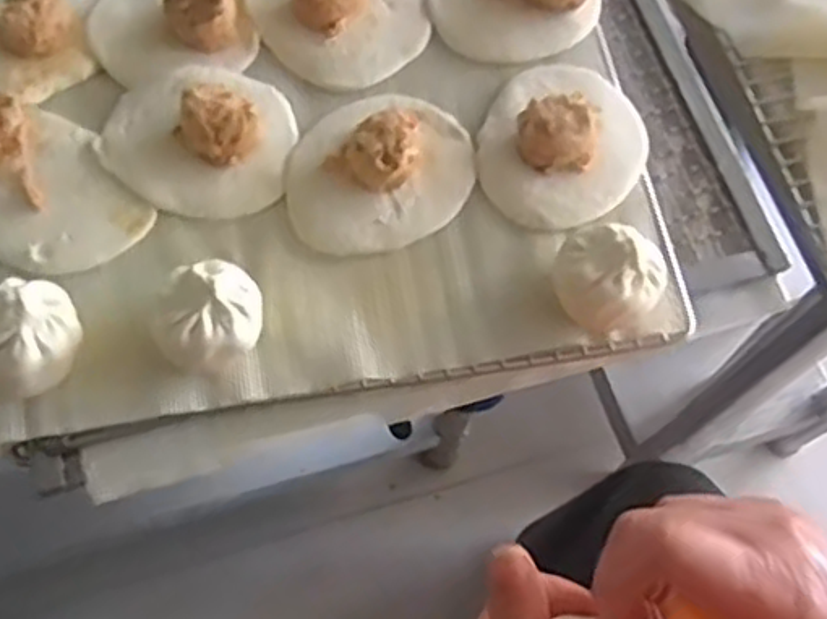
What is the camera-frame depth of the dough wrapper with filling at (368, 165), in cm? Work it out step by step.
Opposite edges: (284, 176), (476, 175)
Real span across the line of sight ~ 10.0 cm
Span in the image = sqrt((476 - 284)**2 + (176 - 175)**2) = 192 px
Focal length ~ 950 px
Depth = focal length * real span / span in the image = 950 * 10.0 / 192 = 49.5 cm
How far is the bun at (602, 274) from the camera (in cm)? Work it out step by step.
Opposite edges: (608, 221), (608, 339)
Real span across the line of sight ~ 5.8 cm
Span in the image = 339 - 221 = 118 px
Depth = focal length * real span / span in the image = 950 * 5.8 / 118 = 46.7 cm
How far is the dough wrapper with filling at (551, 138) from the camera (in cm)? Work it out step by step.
Opposite edges: (475, 151), (649, 151)
Real span across the line of sight ~ 9.3 cm
Span in the image = 649 - 475 = 174 px
Depth = focal length * real span / span in the image = 950 * 9.3 / 174 = 50.8 cm
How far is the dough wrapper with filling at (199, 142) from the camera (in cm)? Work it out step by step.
Opposite edges: (100, 141), (297, 141)
Real span across the line of sight ~ 10.3 cm
Span in the image = 297 - 100 = 197 px
Depth = focal length * real span / span in the image = 950 * 10.3 / 197 = 49.7 cm
